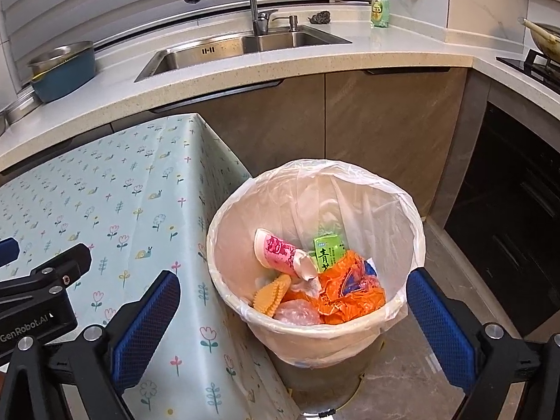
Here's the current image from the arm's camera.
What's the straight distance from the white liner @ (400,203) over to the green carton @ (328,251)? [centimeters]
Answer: 15.1
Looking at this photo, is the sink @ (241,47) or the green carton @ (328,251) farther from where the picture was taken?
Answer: sink
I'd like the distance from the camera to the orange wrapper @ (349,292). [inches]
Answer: 13.7
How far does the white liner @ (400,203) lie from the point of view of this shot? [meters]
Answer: 0.334
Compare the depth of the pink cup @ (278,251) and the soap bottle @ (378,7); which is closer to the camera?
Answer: pink cup
